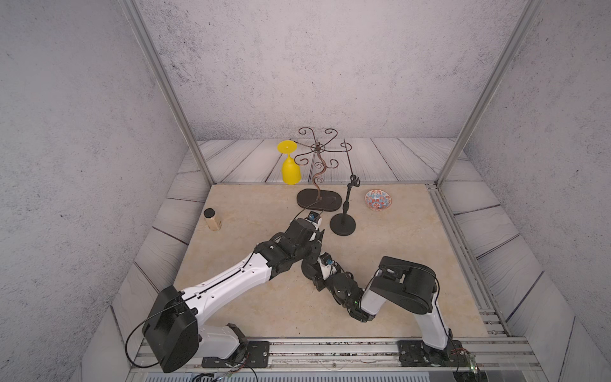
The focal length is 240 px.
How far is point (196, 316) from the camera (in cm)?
41.8
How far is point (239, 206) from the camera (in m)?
1.174
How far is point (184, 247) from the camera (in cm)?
100.1
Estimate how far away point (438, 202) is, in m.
1.178
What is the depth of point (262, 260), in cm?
55.0
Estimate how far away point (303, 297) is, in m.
0.871
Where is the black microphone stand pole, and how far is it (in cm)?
(354, 181), 91.1 cm
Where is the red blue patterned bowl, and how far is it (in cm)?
(378, 200), 114.0 cm
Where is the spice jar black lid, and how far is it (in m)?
(209, 213), 0.997 m
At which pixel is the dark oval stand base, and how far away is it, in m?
(304, 192), 1.187 m
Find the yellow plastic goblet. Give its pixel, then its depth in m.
(291, 172), 0.981 m
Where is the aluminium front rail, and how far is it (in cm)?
(354, 355), 75.4 cm
